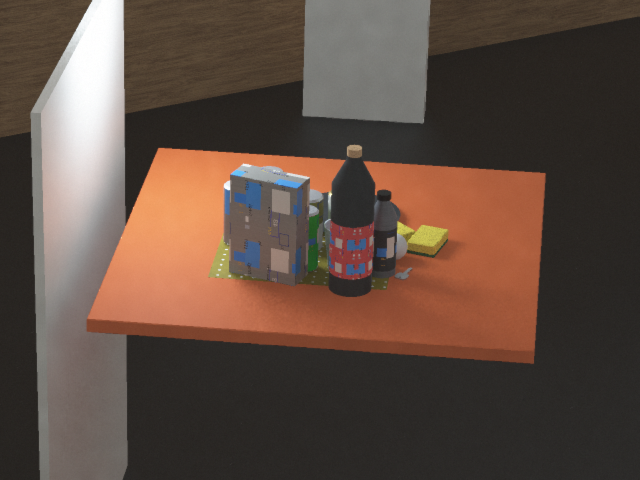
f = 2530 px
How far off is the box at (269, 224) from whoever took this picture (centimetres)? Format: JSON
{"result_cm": 514}
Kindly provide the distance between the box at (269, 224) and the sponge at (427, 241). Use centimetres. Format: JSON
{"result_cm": 38}
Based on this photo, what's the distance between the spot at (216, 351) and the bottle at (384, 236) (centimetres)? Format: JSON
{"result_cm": 164}
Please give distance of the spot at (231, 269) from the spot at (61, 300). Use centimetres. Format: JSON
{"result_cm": 36}
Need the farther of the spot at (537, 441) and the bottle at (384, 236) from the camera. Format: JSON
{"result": "spot at (537, 441)"}
